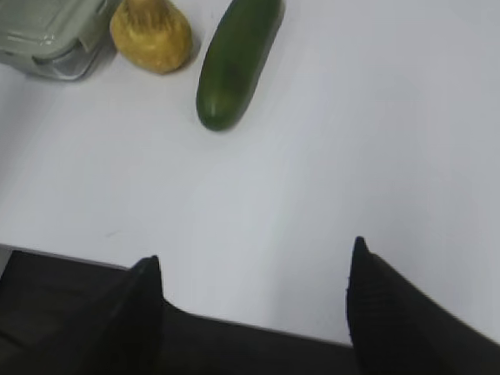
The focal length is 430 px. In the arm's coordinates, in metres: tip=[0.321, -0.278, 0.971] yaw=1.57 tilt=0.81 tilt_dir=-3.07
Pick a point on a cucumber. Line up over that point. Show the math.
Cucumber: at (243, 38)
Spot straight below the gripper: (271, 330)
Gap right in the picture ≈ -0.019 m
Gap up in the picture ≈ 0.248 m
Picture right, in the arm's axes = (cos(yaw), sin(yaw)) = (cos(1.57), sin(1.57)) = (0.001, 1.000)
Picture up, in the arm's axes = (-sin(yaw), cos(yaw)) = (-1.000, 0.001)
Move = gap right × picture right + gap up × picture up = -0.019 × (0.001, 1.000) + 0.248 × (-1.000, 0.001) = (-0.248, -0.019) m
Target = tip + move = (0.321, -0.278) + (-0.248, -0.019) = (0.073, -0.297) m
Length of the move = √((-0.248)² + (-0.019)²) = 0.249 m
Lined up before moving (within 0.02 m)? 0.249 ≥ 0.02, so no
